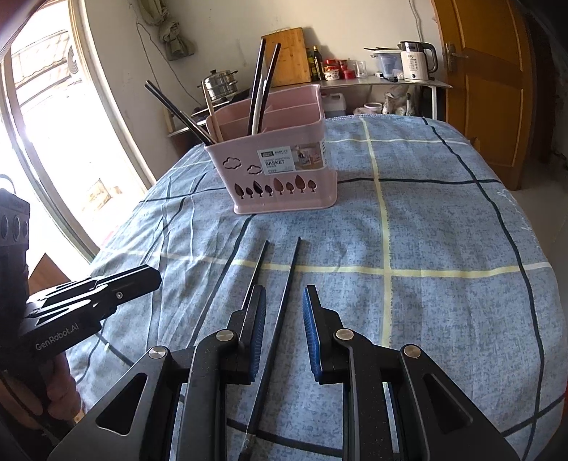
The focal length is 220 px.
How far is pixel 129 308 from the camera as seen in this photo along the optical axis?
0.23 meters

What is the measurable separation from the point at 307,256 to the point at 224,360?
167mm

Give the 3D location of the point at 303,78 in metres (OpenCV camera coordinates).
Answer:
(0.138, -1.040, 1.266)

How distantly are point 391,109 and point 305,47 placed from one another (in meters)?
0.71

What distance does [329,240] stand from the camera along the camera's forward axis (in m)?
0.23

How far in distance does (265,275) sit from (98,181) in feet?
14.41

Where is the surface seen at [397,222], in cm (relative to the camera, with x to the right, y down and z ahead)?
(12.3, -0.9, 22.1)

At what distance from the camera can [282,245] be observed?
0.804 feet

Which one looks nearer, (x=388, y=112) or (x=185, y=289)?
(x=185, y=289)

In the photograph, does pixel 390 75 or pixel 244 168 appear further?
pixel 390 75

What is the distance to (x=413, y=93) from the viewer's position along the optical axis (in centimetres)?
109.0

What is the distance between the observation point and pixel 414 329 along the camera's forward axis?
13.9 centimetres

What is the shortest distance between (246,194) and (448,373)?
0.30 meters

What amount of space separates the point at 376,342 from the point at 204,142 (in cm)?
28.1

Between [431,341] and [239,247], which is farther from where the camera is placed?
[239,247]

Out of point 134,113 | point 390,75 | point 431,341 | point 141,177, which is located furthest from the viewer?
point 141,177

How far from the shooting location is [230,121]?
29.3 cm

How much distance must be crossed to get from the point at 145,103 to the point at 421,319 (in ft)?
5.66

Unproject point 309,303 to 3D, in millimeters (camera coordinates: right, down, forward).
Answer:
(12, 34, 101)

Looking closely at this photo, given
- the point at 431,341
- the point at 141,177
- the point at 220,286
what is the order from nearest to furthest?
the point at 431,341 → the point at 220,286 → the point at 141,177

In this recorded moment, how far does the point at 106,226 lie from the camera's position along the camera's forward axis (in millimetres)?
2317

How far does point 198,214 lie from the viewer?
1.100 ft

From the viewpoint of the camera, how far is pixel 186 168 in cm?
53.6
